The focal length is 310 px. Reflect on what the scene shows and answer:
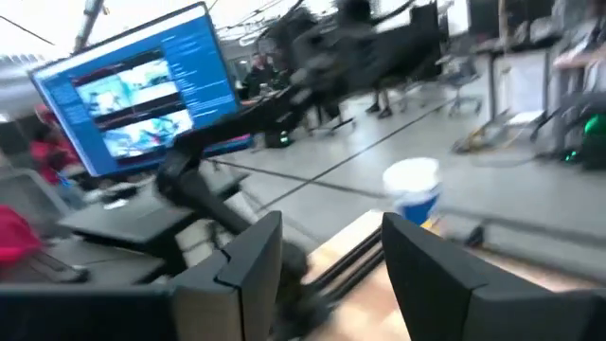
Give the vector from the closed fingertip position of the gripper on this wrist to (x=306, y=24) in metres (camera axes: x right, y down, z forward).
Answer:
(-0.006, -0.206, 0.280)

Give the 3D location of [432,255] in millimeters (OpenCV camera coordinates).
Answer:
(30, 20, 72)

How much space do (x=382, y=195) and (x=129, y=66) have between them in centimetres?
242.7

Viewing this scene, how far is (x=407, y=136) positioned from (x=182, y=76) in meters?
3.777

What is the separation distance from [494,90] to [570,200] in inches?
70.46

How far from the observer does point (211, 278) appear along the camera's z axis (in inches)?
2.43

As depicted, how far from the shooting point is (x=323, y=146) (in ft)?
15.904

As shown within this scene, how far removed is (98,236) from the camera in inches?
38.93

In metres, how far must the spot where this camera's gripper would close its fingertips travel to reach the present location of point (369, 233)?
0.753

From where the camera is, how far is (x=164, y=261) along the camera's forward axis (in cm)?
87.1

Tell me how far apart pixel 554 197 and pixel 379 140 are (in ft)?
7.870

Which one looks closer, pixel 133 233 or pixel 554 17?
pixel 133 233

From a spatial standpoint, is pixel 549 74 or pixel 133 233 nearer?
pixel 133 233

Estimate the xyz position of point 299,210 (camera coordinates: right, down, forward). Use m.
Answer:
(-0.032, 0.389, 3.055)

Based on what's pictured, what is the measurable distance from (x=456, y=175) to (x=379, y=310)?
8.699ft

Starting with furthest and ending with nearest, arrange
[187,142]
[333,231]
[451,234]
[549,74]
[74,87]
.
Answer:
[549,74] → [333,231] → [74,87] → [451,234] → [187,142]

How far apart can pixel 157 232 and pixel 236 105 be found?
427 mm

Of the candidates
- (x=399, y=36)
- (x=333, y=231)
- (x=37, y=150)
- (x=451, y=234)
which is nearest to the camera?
(x=399, y=36)

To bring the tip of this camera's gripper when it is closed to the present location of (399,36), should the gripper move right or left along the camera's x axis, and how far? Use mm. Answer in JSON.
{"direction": "right", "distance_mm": 78}

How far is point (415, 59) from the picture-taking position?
0.310 m

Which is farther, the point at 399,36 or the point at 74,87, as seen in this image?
the point at 74,87

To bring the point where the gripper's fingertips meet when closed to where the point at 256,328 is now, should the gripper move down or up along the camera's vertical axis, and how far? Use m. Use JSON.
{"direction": "down", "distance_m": 0.019}

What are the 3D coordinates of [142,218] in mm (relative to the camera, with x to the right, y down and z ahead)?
(-515, 150, 978)

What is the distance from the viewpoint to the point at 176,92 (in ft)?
3.067

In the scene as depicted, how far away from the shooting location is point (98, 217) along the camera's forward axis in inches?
43.14

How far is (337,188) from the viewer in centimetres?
329.4

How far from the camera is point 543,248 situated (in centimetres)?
180.1
